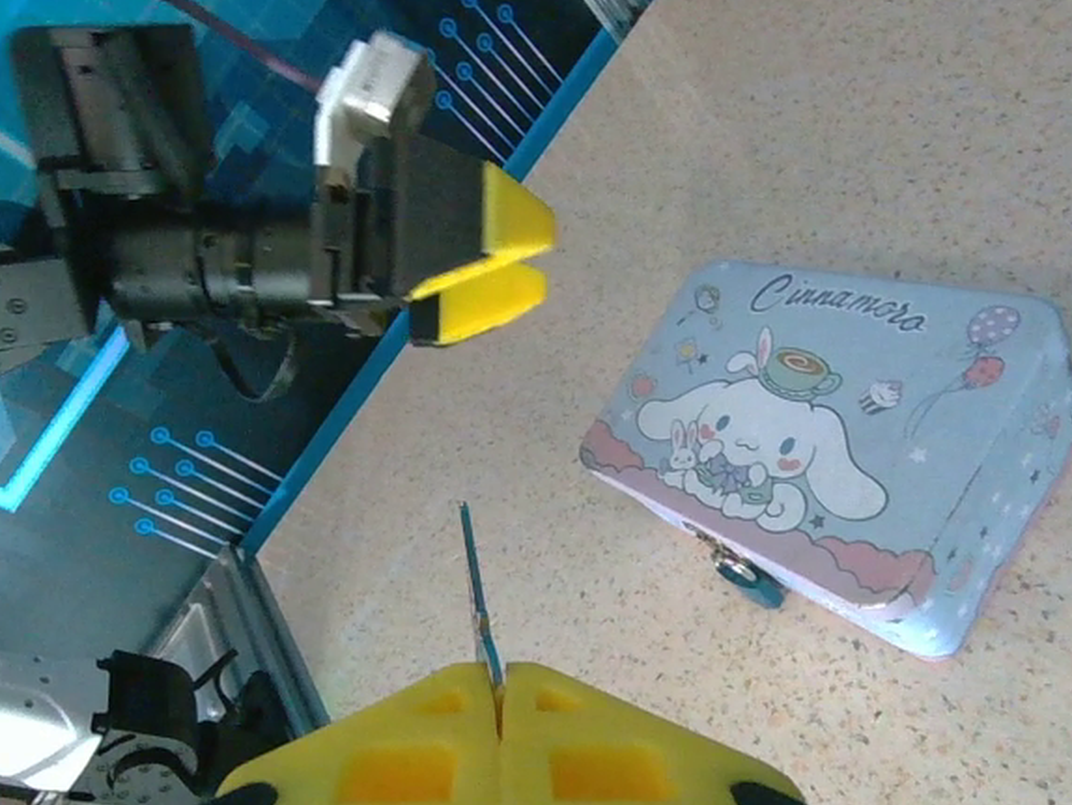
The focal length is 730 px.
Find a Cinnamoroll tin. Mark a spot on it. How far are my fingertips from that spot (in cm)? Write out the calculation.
Where the fingertips would meet: pixel (501, 703), depth ≈ 9.3 cm
Cinnamoroll tin: pixel (843, 443), depth ≈ 28.1 cm
Ahead = object depth − fingertip depth = 28.1 − 9.3 = 18.8 cm
Right of the fingertips ≈ 13.5 cm
Down from the fingertips ≈ -3.0 cm
Total distance = √(ahead² + right² + down²) = √(18.8² + 13.5² + (-3.0)²) = 23.3 cm
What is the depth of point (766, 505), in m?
0.291
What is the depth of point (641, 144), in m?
0.623
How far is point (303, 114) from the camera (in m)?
0.699
